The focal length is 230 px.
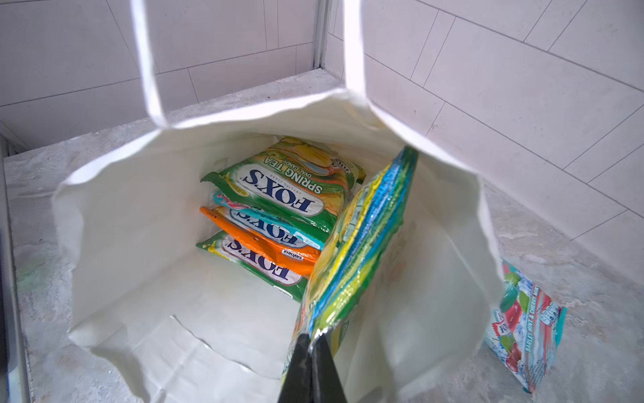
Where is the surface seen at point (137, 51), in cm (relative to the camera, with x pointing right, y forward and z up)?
(-34.7, 45.5, 31.3)

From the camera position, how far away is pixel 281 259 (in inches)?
8.99

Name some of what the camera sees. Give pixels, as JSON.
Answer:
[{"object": "paper bag", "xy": [115, 216]}, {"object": "yellow-green packet", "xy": [359, 244]}]

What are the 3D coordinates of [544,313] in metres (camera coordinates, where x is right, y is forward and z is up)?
(0.316, 0.304, -0.120)

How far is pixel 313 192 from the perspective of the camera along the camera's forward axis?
232 millimetres

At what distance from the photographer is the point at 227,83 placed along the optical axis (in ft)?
1.97

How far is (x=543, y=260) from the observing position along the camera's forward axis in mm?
374

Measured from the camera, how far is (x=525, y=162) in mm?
428

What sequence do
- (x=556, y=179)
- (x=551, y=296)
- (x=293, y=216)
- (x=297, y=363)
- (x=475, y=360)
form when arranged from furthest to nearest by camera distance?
(x=556, y=179)
(x=551, y=296)
(x=475, y=360)
(x=293, y=216)
(x=297, y=363)

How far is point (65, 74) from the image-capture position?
1.365 ft

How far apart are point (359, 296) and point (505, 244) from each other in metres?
0.45

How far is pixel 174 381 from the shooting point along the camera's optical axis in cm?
24.2

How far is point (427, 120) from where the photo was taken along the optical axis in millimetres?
537

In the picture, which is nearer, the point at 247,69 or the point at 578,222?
the point at 578,222

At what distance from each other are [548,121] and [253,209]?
1.657ft

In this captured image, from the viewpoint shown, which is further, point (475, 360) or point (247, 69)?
point (247, 69)

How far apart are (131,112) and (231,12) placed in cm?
30.7

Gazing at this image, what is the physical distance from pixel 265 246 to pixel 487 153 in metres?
0.50
